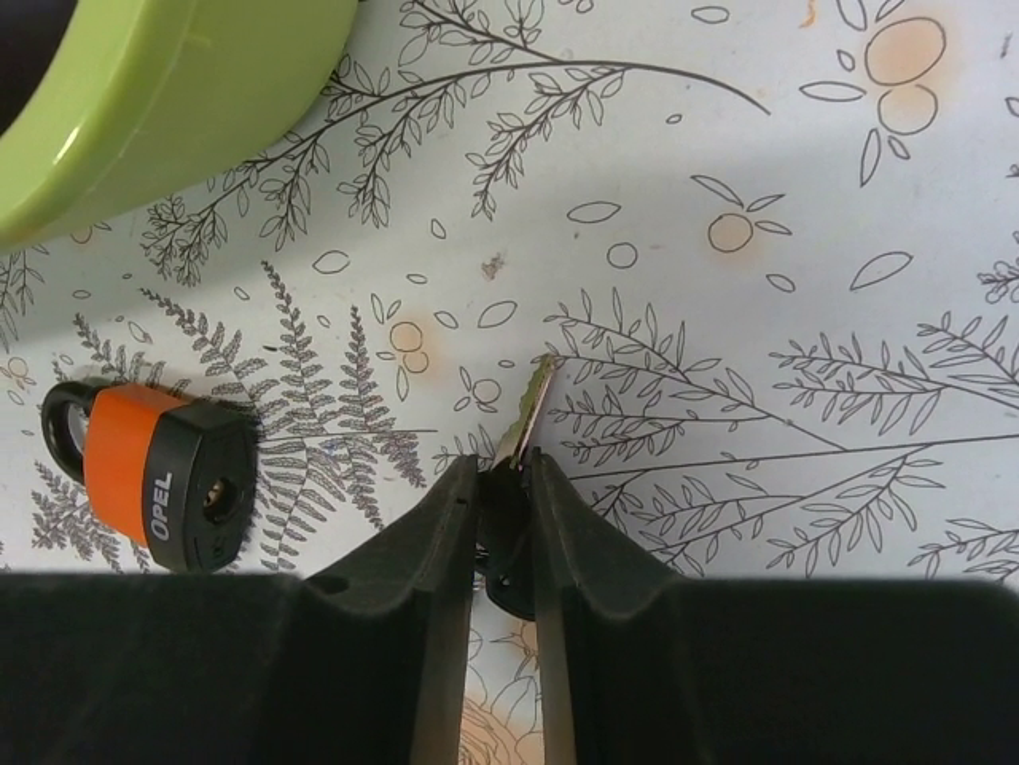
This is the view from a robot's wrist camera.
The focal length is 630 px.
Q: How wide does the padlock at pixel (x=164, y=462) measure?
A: About 4.1cm.
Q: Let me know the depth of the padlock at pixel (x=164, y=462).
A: About 15.7cm.
